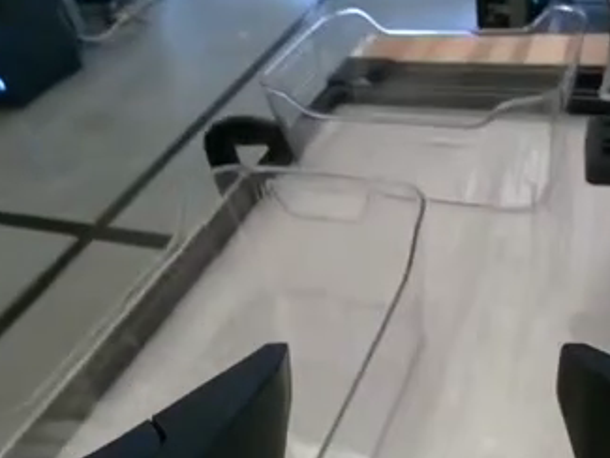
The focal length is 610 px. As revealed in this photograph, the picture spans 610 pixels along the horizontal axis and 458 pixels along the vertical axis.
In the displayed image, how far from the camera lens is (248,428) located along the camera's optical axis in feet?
0.266

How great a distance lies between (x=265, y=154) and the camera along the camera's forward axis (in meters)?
0.659

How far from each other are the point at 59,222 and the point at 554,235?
2021mm

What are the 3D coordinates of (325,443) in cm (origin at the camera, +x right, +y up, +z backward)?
(1.4, -14.1, -39.3)

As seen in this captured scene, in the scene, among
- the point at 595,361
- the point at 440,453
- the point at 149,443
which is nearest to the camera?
the point at 149,443

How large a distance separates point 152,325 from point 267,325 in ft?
0.337

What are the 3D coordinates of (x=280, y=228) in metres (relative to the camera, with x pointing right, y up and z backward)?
(-0.022, 0.000, -0.592)

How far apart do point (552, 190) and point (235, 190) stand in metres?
0.305

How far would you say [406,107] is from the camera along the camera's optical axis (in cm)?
70.0

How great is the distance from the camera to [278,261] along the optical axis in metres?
0.553

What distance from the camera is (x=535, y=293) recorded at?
42.8cm

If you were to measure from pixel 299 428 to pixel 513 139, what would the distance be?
1.185 ft

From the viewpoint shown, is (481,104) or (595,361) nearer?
(595,361)

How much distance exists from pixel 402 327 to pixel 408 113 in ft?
1.060

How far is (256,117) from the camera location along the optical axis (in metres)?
0.643

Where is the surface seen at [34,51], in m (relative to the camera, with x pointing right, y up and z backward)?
(-1.326, 0.873, -3.198)

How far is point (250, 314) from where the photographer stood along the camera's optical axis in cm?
50.9

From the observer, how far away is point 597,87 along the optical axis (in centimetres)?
58.4

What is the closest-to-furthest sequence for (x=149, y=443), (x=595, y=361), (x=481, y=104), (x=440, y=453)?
(x=149, y=443)
(x=595, y=361)
(x=440, y=453)
(x=481, y=104)

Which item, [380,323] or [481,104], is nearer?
[380,323]

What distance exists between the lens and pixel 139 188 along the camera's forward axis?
2253mm

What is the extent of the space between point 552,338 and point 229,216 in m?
0.336

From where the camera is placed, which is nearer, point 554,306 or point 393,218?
point 554,306
